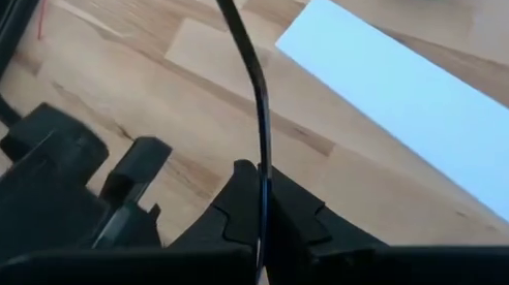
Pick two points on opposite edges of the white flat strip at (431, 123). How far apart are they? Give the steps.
Real size: about 5.3 cm
Edges: (412, 151), (462, 81)
Size in pixels = sqrt((462 - 412)^2 + (151 - 81)^2) = 86 px
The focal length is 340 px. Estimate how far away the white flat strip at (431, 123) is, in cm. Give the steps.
Depth = focal length * real size / size in pixels = 340 * 5.3 / 86 = 21.0 cm
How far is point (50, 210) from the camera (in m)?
0.104
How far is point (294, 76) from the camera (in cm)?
25.7
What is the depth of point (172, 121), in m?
0.299
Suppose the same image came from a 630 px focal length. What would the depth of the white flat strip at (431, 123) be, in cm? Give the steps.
Depth = focal length * real size / size in pixels = 630 * 5.3 / 86 = 38.8 cm
